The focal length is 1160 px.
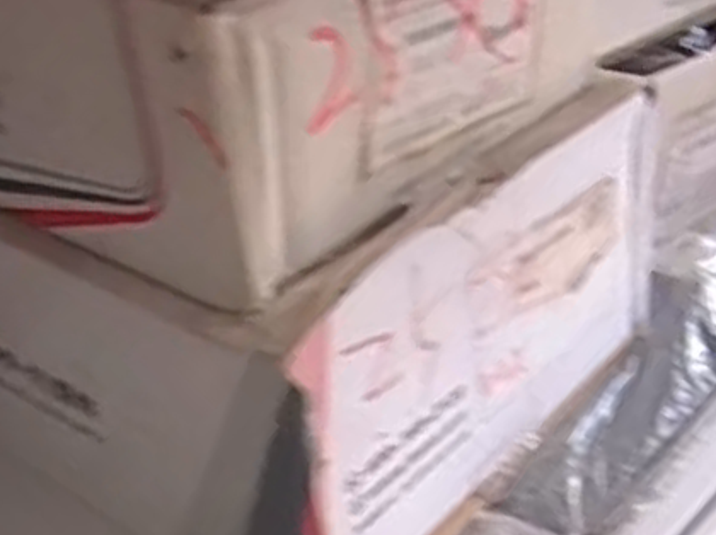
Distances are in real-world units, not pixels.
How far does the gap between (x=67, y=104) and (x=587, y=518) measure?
0.243m

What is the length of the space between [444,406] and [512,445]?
0.053 meters

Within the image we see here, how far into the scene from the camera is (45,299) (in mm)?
416

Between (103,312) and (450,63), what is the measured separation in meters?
0.143

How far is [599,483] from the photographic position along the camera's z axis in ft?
1.490

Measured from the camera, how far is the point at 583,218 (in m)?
0.459

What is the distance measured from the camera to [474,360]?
43.0 cm

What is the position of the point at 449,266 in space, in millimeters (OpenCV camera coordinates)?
(32, 0, 401)

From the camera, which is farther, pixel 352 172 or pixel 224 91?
pixel 352 172

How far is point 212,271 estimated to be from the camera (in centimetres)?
35.2

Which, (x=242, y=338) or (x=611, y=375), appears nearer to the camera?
(x=242, y=338)

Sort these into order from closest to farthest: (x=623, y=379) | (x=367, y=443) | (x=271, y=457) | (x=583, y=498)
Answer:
(x=271, y=457) → (x=367, y=443) → (x=583, y=498) → (x=623, y=379)

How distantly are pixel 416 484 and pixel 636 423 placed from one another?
104 millimetres

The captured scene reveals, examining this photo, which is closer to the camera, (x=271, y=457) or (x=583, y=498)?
(x=271, y=457)

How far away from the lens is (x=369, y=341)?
382 millimetres

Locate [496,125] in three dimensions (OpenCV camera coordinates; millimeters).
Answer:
(52, -53, 428)

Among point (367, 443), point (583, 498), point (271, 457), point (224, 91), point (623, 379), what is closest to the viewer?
point (224, 91)

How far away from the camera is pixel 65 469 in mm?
473

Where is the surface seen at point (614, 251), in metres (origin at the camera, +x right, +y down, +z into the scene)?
(0.109, -0.007, 0.487)

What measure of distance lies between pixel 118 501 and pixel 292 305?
0.152m

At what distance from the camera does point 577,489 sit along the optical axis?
0.452 metres

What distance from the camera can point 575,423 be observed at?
485 millimetres
